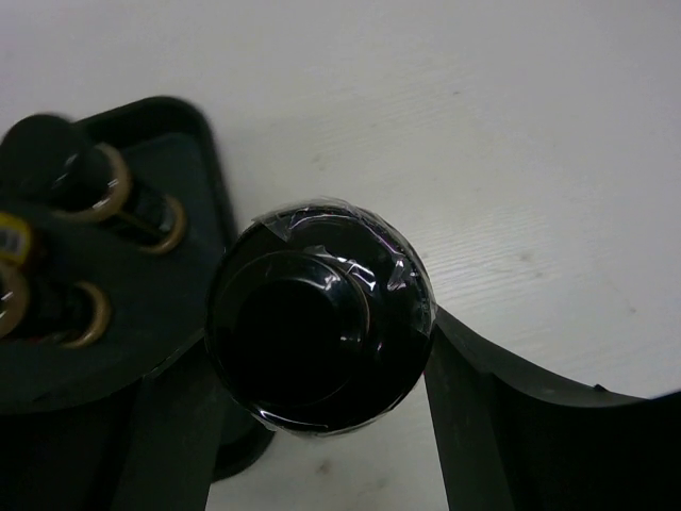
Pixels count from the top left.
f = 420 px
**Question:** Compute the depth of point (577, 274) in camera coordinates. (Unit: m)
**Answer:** 0.251 meters

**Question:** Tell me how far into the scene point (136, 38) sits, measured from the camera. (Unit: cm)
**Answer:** 31.8 centimeters

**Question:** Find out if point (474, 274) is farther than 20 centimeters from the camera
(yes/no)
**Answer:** yes

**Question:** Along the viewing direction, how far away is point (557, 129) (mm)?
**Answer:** 274 millimeters

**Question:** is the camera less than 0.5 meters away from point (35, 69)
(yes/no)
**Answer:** yes

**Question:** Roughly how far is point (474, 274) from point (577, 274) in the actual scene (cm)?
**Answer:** 6.1 centimeters

